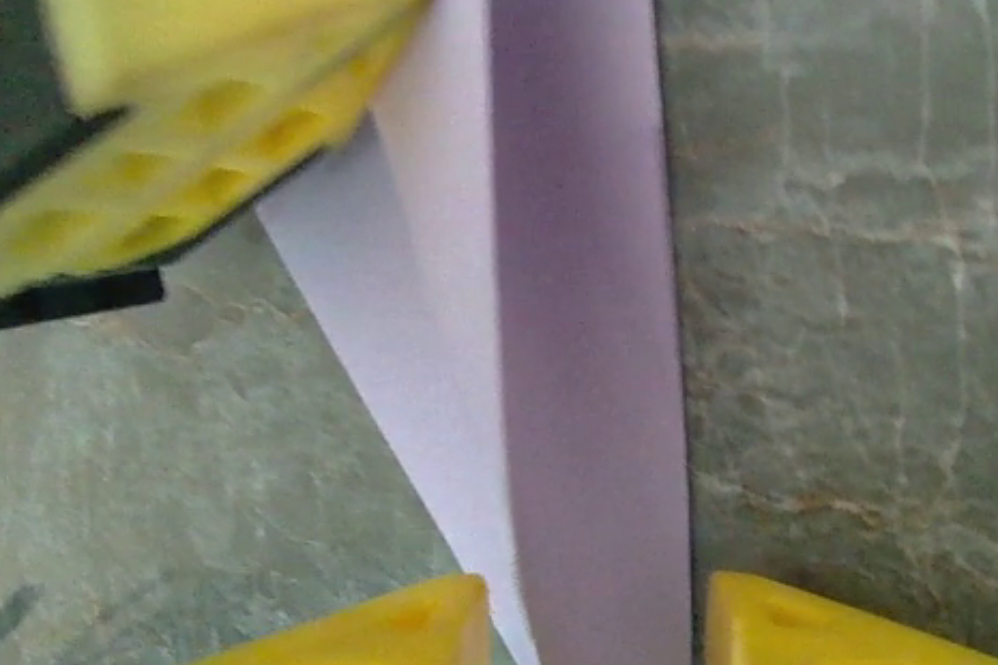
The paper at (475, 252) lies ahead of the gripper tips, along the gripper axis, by 4 cm.
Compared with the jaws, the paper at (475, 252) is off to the left.
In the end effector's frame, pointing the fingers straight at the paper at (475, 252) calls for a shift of 2 cm left and 3 cm up.
